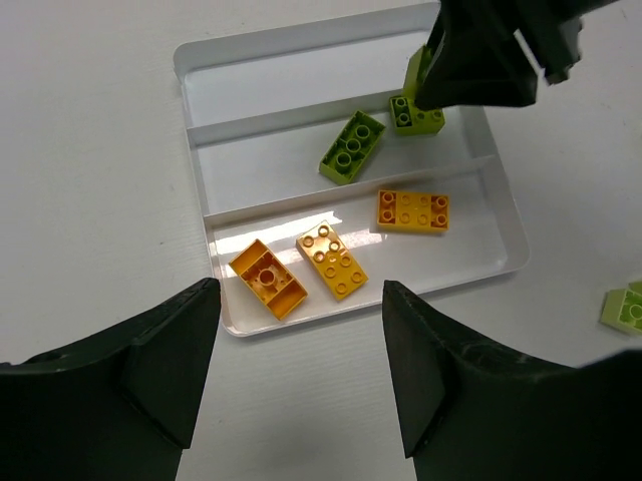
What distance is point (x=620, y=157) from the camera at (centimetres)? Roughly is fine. 39 cm
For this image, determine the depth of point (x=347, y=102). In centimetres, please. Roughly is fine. 36 cm
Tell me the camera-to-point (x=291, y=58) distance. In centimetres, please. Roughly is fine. 39 cm
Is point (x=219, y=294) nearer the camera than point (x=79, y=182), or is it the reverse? Point (x=219, y=294)
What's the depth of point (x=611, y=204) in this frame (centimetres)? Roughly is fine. 38 cm
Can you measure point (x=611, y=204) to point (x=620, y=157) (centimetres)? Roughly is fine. 5 cm
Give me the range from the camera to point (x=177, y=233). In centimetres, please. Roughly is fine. 35 cm
